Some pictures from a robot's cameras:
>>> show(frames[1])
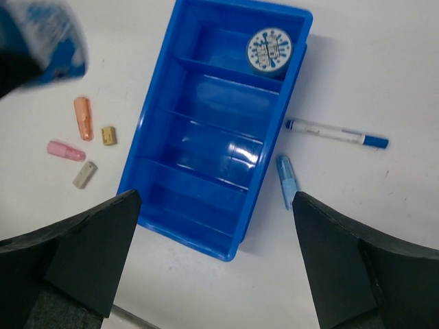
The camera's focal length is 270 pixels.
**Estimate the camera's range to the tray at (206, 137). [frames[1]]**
0.455 meters

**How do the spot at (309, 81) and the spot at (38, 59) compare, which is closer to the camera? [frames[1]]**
the spot at (38, 59)

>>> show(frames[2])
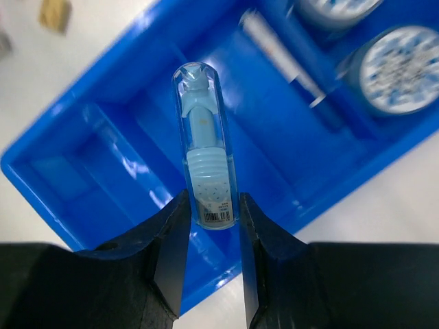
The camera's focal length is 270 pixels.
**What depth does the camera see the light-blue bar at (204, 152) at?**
0.138 meters

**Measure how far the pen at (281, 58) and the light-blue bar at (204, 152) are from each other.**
0.156 meters

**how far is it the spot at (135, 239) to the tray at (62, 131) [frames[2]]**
0.196 meters

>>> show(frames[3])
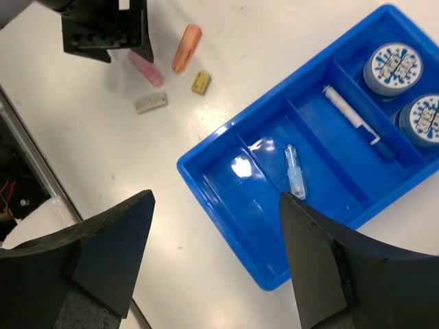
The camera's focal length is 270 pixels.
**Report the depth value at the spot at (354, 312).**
0.066 meters

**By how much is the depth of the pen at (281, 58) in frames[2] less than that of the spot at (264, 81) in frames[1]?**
0.138 meters

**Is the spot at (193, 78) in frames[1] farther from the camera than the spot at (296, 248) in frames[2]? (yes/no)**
yes

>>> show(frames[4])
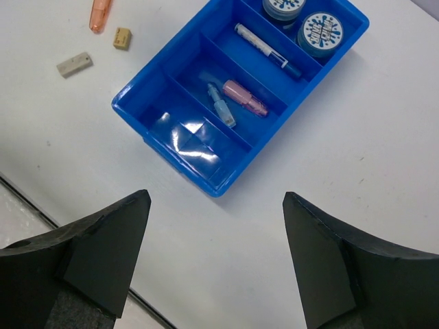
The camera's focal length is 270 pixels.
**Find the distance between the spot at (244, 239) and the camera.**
0.431 meters

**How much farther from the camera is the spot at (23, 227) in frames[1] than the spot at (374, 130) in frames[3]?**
0.174 meters

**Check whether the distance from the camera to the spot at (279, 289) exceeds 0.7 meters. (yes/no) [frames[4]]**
no

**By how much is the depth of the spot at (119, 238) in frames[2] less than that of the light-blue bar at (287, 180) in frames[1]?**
0.328 meters

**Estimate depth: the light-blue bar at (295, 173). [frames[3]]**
0.389 meters

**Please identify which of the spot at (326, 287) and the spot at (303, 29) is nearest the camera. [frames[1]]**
the spot at (326, 287)

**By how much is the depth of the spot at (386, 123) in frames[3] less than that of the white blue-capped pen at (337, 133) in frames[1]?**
0.054 meters

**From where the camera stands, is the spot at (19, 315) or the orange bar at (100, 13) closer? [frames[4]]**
the spot at (19, 315)

